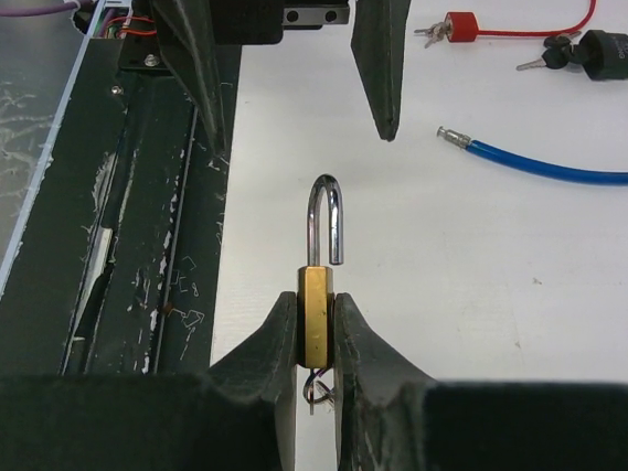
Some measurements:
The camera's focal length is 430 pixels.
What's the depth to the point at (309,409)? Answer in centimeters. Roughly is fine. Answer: 30cm
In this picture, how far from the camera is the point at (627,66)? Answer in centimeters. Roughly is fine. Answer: 47cm
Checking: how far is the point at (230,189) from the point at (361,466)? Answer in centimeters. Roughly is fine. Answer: 35cm
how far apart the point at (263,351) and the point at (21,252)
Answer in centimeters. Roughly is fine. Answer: 34cm
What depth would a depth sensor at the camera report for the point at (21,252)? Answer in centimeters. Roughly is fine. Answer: 35cm
